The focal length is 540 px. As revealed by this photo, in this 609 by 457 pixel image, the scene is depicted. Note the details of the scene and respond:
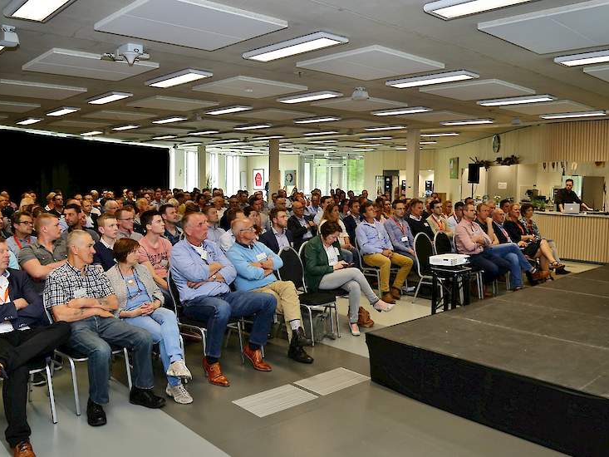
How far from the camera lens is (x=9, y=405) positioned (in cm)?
313

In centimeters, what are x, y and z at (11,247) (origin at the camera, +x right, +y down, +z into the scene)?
(-269, 17, 498)

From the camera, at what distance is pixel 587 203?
1297 cm

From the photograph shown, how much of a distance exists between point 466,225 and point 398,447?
14.4 ft

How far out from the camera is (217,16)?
4302 millimetres

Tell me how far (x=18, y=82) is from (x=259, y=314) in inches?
216

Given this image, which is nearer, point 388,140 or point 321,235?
point 321,235

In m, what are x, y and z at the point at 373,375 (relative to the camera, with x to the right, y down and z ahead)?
(0.54, 1.16, 4.22)

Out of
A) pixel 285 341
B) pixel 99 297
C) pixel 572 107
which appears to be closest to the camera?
pixel 99 297

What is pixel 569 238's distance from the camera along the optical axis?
1142cm

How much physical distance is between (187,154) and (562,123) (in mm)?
18293

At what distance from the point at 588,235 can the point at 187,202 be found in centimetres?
818

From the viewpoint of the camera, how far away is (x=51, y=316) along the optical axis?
363cm

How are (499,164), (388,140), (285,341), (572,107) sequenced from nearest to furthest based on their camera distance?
1. (285,341)
2. (572,107)
3. (499,164)
4. (388,140)

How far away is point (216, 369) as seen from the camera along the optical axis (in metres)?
4.18

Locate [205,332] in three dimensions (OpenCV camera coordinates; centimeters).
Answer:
(-78, 82, 427)

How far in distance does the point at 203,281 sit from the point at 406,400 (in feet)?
6.10

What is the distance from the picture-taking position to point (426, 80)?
704 cm

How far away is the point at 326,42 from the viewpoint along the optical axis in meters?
5.09

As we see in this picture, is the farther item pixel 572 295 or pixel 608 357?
pixel 572 295

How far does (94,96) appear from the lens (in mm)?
9017

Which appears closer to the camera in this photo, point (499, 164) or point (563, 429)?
point (563, 429)

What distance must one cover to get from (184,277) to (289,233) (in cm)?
303
